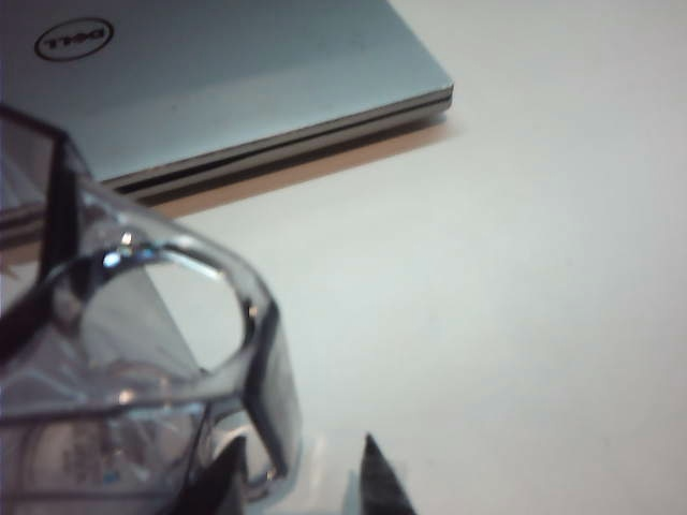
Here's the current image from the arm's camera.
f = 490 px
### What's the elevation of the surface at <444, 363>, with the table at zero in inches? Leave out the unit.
0.0

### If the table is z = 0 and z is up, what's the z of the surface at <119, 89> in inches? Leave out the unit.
0.8

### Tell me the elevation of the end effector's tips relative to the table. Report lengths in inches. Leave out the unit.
2.1

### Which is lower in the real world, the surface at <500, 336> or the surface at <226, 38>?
surface at <500, 336>

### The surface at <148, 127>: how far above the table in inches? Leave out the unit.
0.8

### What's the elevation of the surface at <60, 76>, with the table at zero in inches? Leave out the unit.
0.8

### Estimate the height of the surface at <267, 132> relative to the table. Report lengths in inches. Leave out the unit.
0.8

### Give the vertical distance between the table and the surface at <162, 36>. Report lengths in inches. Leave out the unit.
0.8

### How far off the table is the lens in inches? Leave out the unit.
5.9

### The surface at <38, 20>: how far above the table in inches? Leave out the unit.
0.8

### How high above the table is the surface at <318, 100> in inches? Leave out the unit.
0.8

